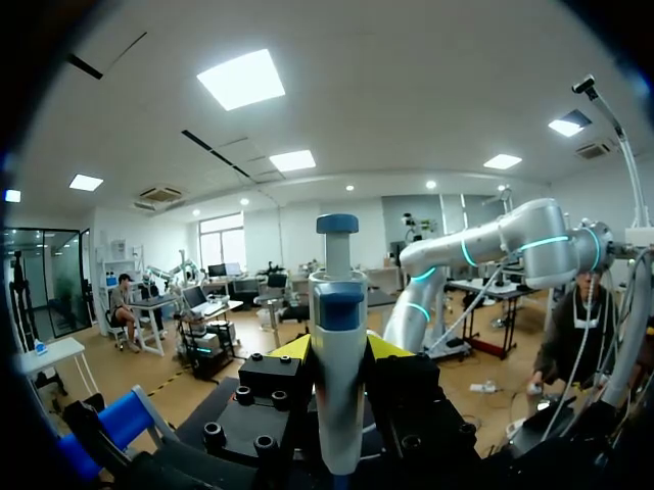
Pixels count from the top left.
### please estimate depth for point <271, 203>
It's 505.9 cm away.

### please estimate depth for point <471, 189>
It's 473.8 cm away.

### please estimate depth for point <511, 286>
It's 172.5 cm away.

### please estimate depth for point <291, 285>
It's 411.2 cm away.

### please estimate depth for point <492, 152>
It's 266.3 cm away.

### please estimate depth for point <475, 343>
It's 197.6 cm away.

